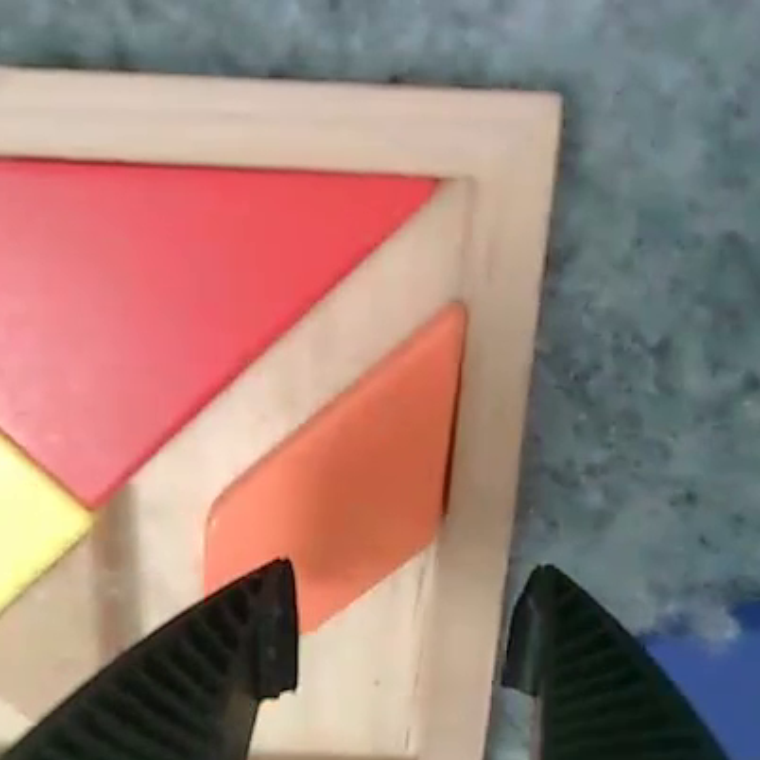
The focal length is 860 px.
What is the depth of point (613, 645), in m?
0.105
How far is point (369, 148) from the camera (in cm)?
11.5
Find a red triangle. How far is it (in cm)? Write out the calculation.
Position in the image: (86, 301)
Edges: (70, 489), (85, 162)
Apparent size = sqrt((85 - 70)^2 + (489 - 162)^2) = 327 px
Physical size ≈ 4.9 cm
Depth = focal length * physical size / apparent size = 860 * 4.9 / 327 = 12.9 cm
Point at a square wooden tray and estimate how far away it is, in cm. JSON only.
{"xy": [371, 755], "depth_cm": 15.5}
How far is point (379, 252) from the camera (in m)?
0.124
